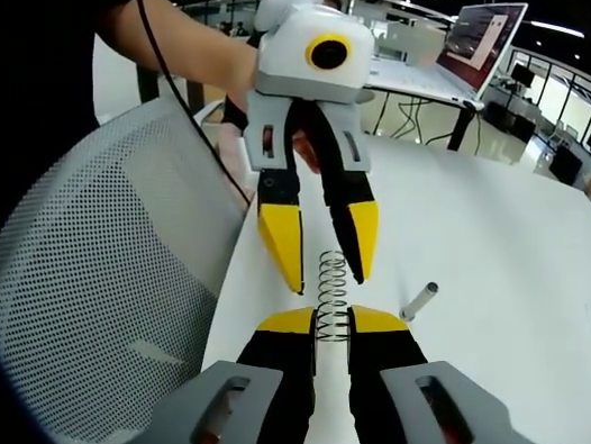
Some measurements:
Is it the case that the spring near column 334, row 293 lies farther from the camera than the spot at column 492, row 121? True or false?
False
